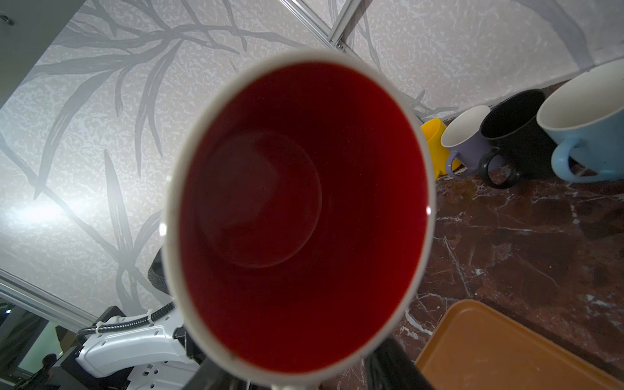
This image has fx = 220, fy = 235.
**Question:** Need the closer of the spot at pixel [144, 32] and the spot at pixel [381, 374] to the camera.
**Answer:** The spot at pixel [381, 374].

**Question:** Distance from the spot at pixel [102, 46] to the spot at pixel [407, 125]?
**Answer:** Approx. 82.5 centimeters.

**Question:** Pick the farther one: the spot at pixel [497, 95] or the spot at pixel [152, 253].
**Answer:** The spot at pixel [152, 253].

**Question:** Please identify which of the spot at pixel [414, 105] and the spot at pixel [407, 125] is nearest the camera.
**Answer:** The spot at pixel [407, 125].

